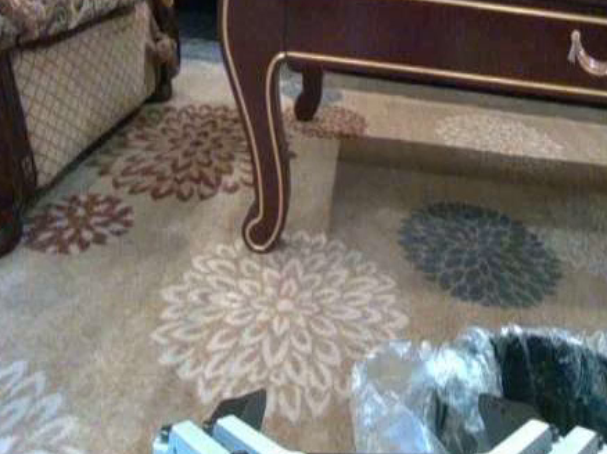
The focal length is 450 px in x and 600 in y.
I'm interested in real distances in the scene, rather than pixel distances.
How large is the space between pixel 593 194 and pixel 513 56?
0.70 meters

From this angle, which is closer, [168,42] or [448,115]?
[168,42]

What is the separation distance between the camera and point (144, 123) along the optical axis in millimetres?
1466

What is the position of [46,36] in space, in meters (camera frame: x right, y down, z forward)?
(-0.510, -0.285, 0.972)

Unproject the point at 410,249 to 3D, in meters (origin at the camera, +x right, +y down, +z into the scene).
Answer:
(0.245, 0.038, 1.002)

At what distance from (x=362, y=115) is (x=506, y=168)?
0.53 m

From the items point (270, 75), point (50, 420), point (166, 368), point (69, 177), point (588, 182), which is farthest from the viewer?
point (588, 182)

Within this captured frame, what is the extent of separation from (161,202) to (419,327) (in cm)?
65.3

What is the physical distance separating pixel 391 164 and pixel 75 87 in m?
0.83

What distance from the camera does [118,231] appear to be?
102.3cm

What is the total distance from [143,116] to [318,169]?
602mm

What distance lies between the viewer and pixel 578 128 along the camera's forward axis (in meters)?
1.71

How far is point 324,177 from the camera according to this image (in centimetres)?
125.4

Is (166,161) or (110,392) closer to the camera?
(110,392)

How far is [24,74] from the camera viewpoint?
95.2cm

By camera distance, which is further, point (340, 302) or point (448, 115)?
point (448, 115)

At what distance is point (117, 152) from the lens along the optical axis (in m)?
1.30

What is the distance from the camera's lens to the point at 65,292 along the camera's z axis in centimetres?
86.6

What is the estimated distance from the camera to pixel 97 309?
0.83 m

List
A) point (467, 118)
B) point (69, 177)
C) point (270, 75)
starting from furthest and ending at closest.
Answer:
point (467, 118)
point (69, 177)
point (270, 75)

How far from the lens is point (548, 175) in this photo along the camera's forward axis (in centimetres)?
133.6

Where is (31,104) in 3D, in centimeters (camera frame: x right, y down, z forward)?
(-55.0, -18.6, 98.5)

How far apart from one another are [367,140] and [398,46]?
687 mm
